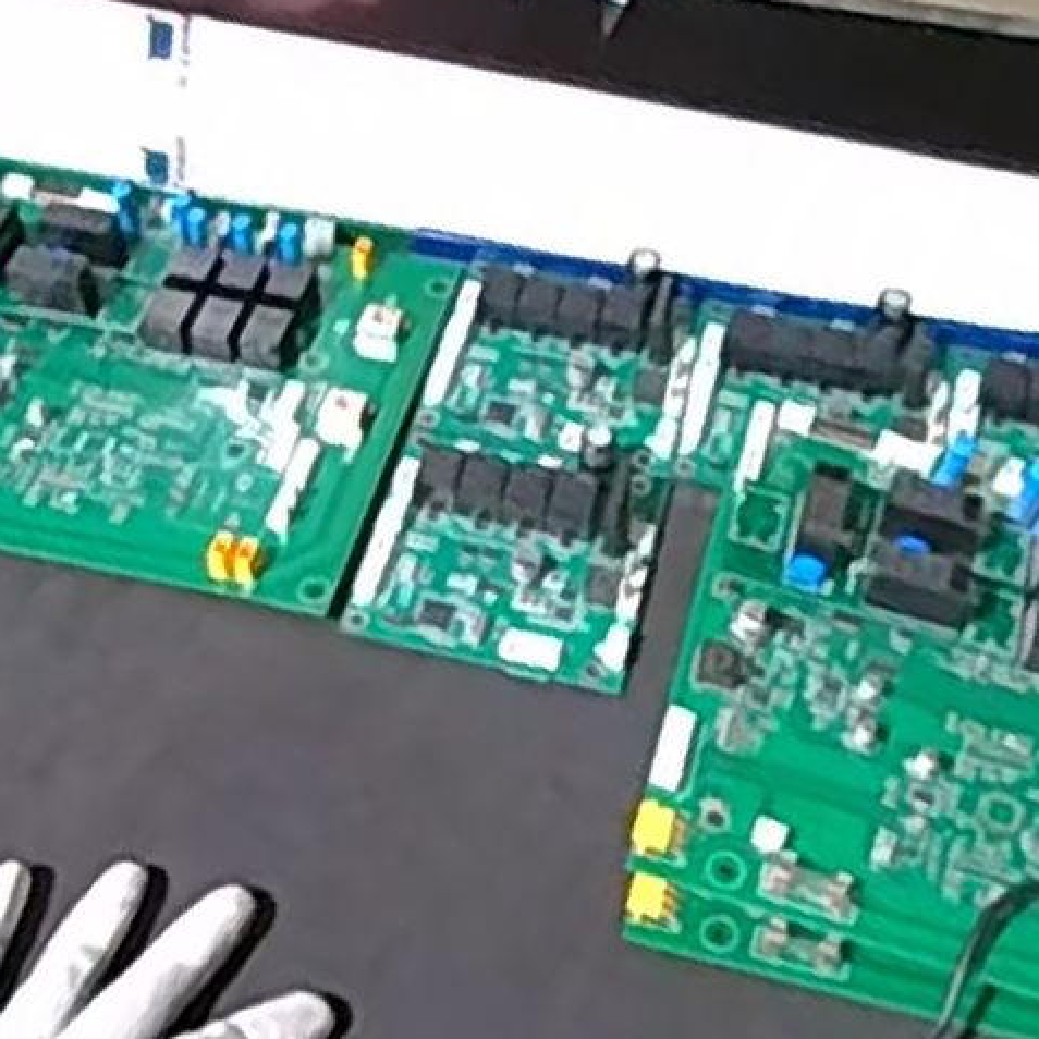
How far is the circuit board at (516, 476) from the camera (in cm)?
62.2
